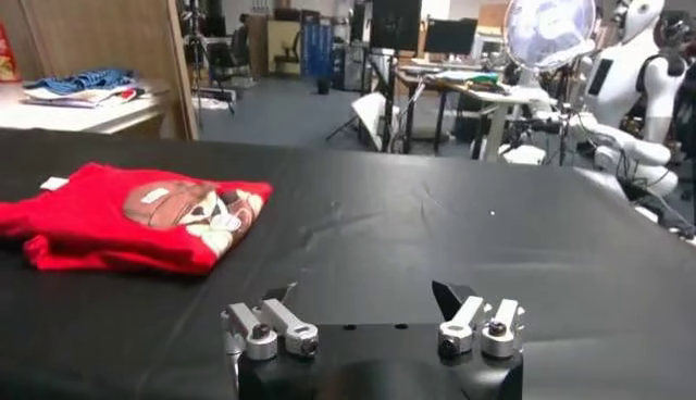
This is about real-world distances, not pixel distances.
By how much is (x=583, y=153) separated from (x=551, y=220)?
1.535 metres

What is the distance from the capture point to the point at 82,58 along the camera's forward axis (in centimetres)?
141.3

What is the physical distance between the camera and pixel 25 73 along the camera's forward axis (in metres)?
1.396

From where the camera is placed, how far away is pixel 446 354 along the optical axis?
0.144 meters

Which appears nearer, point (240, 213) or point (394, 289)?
point (394, 289)

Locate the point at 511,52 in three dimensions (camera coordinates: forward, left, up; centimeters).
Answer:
(149.4, -67.9, 64.1)

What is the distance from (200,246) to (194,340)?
102 mm

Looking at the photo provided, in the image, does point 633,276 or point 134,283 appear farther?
point 633,276

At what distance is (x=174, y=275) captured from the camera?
0.373m

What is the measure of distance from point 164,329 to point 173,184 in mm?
224

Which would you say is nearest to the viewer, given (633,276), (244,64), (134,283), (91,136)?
(134,283)

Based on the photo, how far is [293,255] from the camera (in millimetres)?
413

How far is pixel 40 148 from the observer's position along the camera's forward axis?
0.674 metres

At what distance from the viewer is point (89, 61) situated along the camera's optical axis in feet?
4.667

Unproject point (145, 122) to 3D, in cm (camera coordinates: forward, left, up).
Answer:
(130.8, 75.5, 30.5)

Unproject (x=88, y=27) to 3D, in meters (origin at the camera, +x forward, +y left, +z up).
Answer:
(1.371, 1.013, 0.687)

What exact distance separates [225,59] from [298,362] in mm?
6332

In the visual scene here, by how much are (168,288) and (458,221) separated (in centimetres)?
37.5

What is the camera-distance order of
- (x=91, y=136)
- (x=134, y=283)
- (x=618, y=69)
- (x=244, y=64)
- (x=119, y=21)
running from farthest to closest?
(x=244, y=64) → (x=618, y=69) → (x=119, y=21) → (x=91, y=136) → (x=134, y=283)

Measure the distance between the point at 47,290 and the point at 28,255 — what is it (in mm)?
59

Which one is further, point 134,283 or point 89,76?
point 89,76

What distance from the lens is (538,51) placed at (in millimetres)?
1445

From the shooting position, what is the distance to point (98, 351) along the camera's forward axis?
0.932 ft
